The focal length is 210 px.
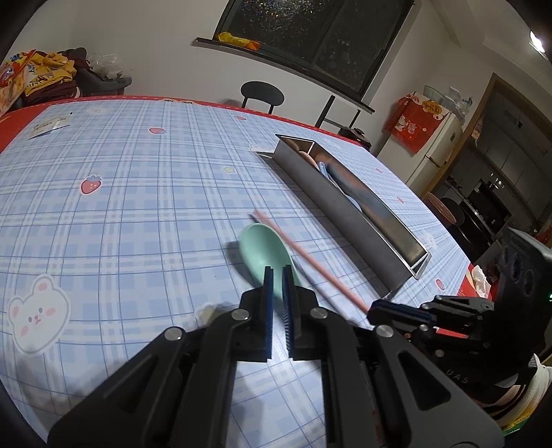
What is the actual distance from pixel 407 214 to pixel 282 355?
0.454m

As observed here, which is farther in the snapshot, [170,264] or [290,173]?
[290,173]

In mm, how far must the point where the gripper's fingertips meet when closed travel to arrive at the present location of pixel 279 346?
53

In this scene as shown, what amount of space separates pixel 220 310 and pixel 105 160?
22.1cm

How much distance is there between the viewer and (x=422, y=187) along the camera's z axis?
1777mm

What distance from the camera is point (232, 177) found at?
0.258m

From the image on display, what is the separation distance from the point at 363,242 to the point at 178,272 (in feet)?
0.656

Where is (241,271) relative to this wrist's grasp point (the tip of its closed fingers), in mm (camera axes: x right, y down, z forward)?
(-27, 6, 36)

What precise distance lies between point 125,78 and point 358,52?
1.716 meters

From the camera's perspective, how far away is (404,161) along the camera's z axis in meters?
1.656

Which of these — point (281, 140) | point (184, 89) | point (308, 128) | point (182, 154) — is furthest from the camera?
point (184, 89)

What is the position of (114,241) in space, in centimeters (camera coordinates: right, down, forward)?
(-12.8, 1.6, 13.2)

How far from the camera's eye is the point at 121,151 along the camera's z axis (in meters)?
0.209

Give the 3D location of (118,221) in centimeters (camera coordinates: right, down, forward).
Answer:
(-13.5, 0.0, 14.6)

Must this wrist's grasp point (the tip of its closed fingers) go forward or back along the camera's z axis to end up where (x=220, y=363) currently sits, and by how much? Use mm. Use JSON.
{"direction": "back", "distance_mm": 77}

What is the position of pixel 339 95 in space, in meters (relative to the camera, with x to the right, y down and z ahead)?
(0.493, -0.985, 1.399)

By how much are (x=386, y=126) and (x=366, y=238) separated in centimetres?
210.1

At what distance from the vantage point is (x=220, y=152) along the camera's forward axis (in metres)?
0.295

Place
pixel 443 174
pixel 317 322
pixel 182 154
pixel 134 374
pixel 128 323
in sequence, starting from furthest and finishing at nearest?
pixel 443 174 > pixel 182 154 > pixel 128 323 > pixel 317 322 > pixel 134 374

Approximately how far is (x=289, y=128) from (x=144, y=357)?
1.911ft

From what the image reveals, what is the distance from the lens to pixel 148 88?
838 mm

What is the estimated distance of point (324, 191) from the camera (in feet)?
0.882

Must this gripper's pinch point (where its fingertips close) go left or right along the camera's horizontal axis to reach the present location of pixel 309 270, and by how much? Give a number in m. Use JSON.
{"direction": "right", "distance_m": 0.032}

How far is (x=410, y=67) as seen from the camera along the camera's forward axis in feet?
4.341

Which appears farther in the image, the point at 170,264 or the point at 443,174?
the point at 443,174

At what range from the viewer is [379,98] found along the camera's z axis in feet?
5.109

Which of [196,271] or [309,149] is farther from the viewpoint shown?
[309,149]
